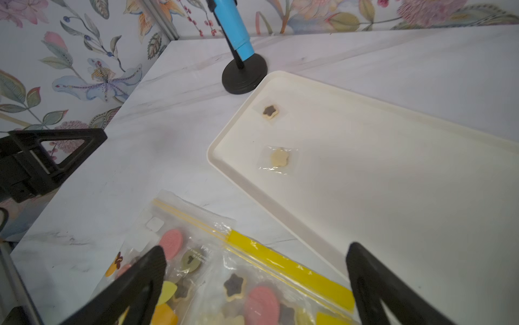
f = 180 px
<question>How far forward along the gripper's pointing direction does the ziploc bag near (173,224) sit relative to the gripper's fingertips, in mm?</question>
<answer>174 mm</answer>
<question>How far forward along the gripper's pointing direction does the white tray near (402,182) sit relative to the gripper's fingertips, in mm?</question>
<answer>133 mm</answer>
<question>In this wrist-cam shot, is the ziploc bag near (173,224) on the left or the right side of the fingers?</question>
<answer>Left</answer>
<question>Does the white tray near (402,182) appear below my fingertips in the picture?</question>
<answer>No</answer>
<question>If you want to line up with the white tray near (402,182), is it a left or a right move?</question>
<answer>Right</answer>
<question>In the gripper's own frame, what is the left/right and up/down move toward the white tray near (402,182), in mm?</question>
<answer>Right 189 mm; down 44 mm</answer>
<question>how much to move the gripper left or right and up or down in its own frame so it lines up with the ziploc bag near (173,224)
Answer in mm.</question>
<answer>Left 143 mm; down 156 mm</answer>
